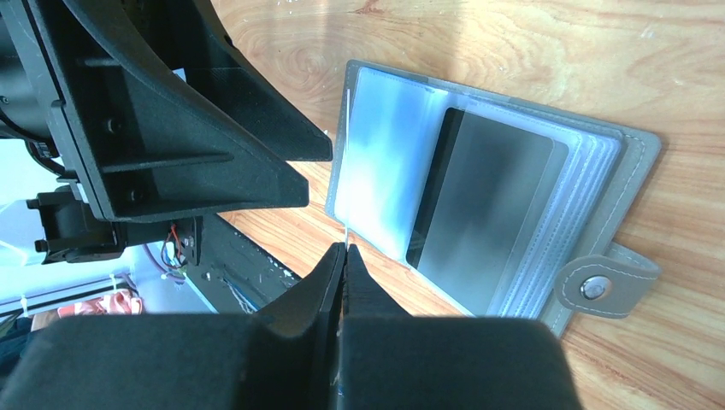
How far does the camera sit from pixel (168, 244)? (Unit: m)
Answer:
0.531 m
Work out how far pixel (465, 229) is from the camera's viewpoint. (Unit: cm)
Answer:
17.0 cm
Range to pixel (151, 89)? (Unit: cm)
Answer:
13.0 cm
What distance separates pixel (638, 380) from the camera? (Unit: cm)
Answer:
14.2 cm
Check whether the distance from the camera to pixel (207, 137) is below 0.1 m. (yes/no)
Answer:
No
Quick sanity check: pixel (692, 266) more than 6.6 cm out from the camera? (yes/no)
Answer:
Yes
